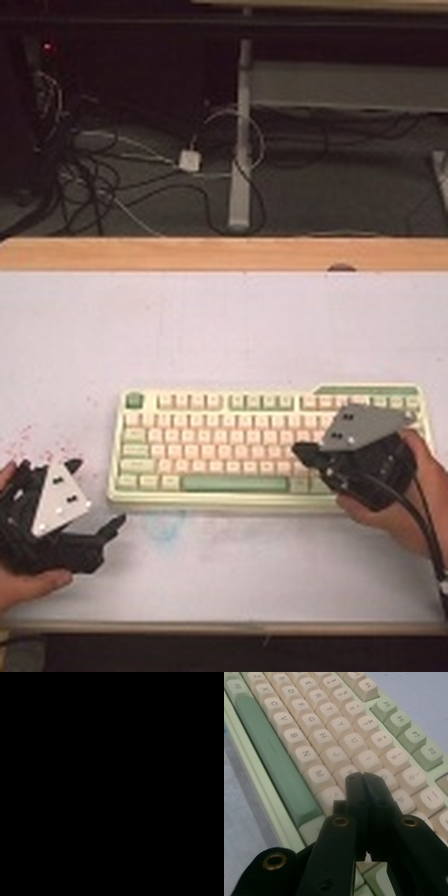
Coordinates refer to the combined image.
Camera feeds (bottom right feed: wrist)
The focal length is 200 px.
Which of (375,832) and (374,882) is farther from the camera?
(374,882)

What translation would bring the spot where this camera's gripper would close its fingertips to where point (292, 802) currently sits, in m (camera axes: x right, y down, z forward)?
(-0.041, 0.005, 0.013)

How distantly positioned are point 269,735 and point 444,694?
0.243 m

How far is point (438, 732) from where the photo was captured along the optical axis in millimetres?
223

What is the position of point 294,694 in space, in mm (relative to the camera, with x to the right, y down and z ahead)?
(-35, -75, 173)

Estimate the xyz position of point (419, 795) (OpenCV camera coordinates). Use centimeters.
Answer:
(5.6, 0.8, 13.4)

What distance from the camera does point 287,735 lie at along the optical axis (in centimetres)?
14.9

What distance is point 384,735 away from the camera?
0.156 metres

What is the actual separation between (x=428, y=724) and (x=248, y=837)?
0.213m

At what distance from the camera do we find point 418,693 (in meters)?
0.257

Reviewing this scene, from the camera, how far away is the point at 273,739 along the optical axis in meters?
0.148

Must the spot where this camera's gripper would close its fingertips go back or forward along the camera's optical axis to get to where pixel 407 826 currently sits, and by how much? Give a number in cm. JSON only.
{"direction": "back", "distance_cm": 4.2}

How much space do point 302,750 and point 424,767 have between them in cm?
9.1

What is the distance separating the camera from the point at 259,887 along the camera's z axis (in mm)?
52

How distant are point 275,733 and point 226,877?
0.340 ft

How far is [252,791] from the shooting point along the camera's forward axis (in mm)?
155

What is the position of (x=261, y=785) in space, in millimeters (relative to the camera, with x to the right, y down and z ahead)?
(-49, 1, 137)

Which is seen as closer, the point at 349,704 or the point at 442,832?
the point at 442,832

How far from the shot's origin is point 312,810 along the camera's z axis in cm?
12.4

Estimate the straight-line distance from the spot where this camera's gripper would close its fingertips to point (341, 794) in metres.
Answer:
0.021

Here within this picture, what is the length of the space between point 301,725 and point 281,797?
62mm

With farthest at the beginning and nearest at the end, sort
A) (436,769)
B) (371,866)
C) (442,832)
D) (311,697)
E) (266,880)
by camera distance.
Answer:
(311,697), (436,769), (442,832), (371,866), (266,880)

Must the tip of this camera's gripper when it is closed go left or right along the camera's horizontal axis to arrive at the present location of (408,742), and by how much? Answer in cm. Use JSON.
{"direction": "right", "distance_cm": 4.2}

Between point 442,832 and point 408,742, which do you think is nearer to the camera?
point 442,832

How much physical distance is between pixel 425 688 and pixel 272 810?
25.6cm

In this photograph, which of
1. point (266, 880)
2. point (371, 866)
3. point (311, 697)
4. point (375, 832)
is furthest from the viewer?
point (311, 697)

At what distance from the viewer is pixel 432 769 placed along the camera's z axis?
0.502 feet
